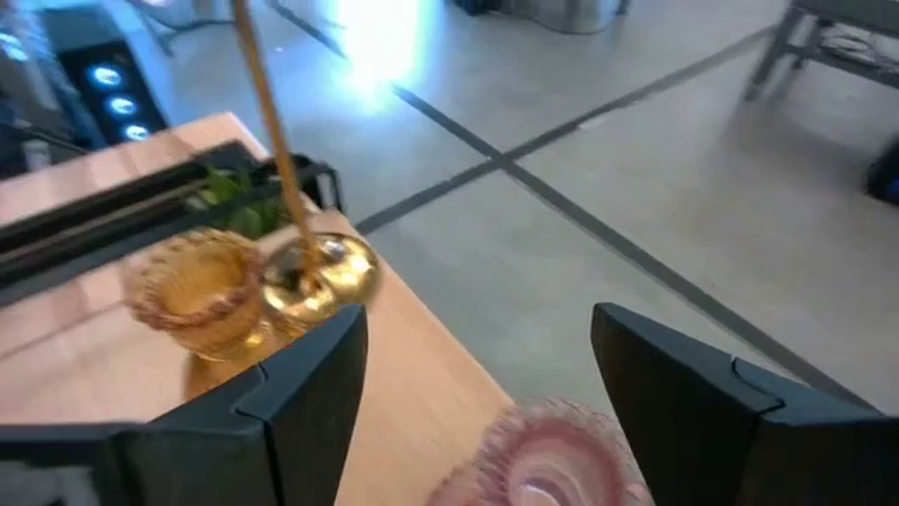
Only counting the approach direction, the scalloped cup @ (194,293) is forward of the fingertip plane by 1.3 inches.
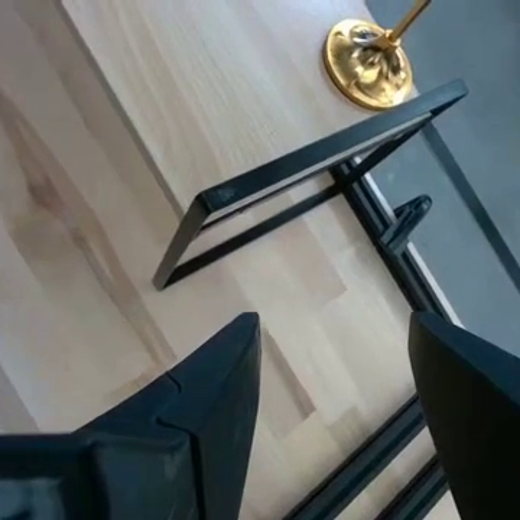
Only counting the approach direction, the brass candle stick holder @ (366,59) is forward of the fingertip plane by 9.2 inches.
